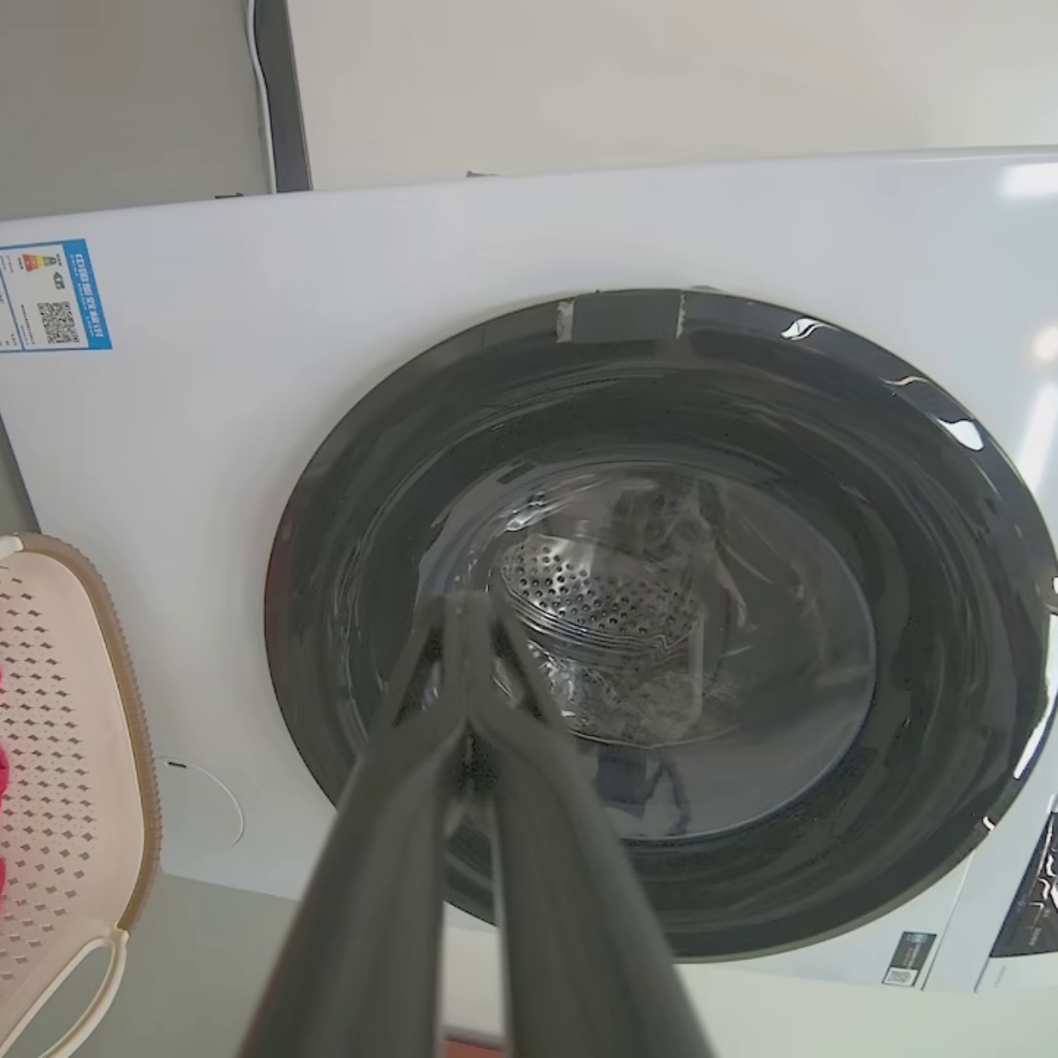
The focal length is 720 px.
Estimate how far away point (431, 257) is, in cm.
42.2
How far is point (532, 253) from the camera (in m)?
0.408
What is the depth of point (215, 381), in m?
0.489
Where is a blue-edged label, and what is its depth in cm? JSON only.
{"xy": [30, 284], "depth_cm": 49.5}
